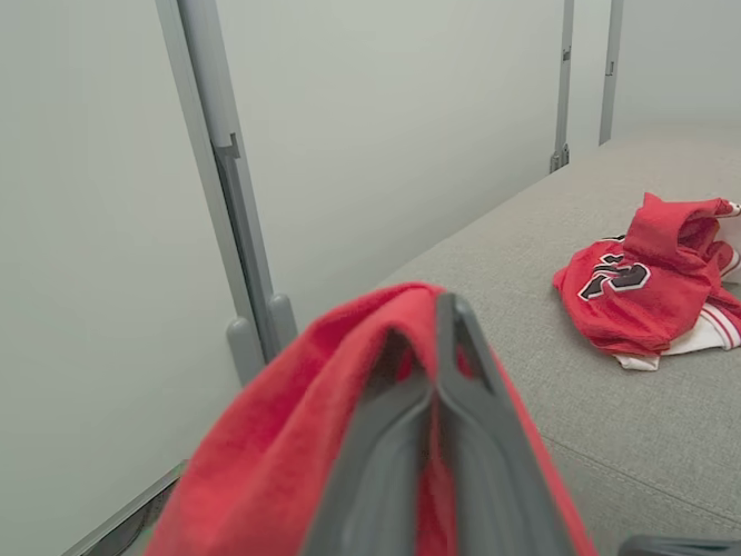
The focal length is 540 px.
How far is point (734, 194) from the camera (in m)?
0.794
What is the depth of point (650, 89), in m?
1.416
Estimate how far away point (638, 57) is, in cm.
139.6
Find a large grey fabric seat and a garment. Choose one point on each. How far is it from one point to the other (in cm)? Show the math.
Large grey fabric seat: at (721, 447), depth ≈ 40.4 cm
Garment: at (652, 308), depth ≈ 47.2 cm
Offset in the image plane ≈ 10.4 cm
Depth offset = 47.2 − 40.4 = 6.8 cm
Distance = √(offset in the image plane² + depth offset²) = √(10.4² + 6.8²) = 12.4 cm
